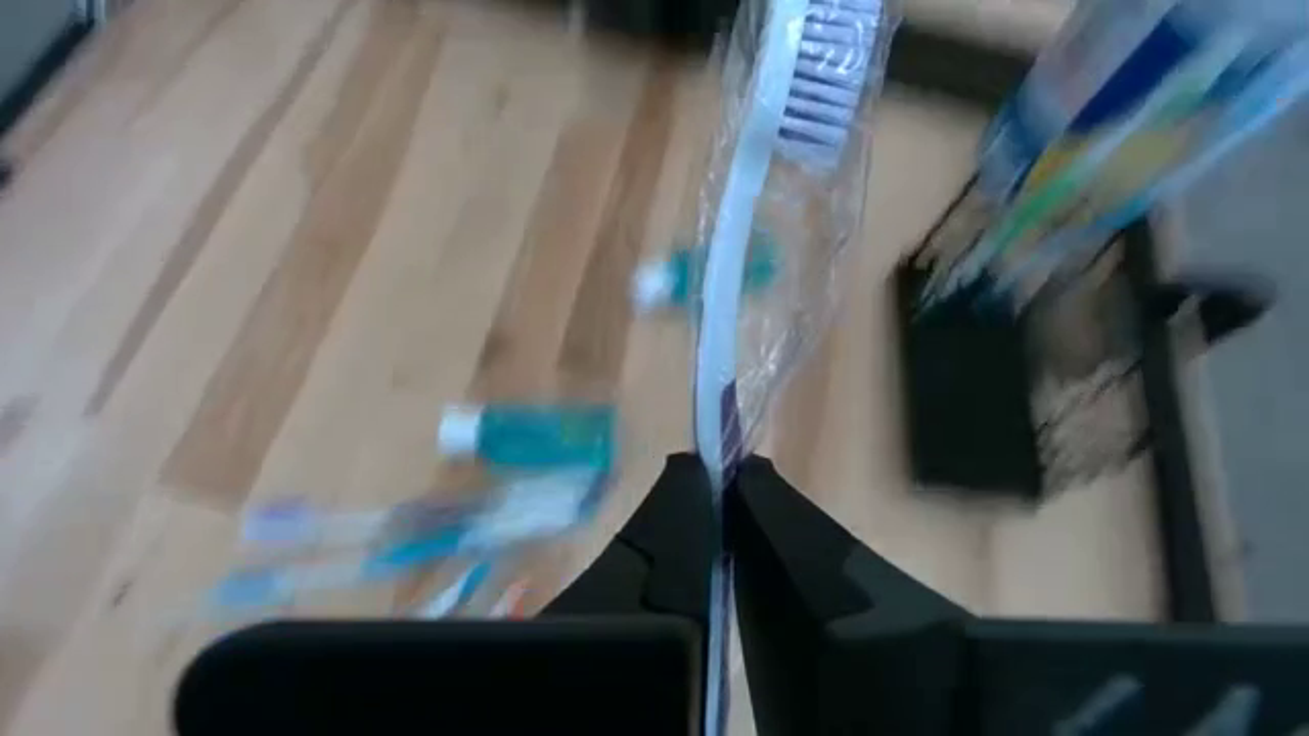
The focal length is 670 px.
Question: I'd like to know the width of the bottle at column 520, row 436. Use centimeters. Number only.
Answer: 3.4

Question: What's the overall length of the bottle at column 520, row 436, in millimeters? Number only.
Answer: 96

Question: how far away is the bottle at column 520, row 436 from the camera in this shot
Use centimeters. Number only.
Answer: 35.1

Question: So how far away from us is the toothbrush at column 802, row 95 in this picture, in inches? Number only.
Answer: 4.2

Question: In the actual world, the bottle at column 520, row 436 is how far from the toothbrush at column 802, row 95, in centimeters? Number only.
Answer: 27.3

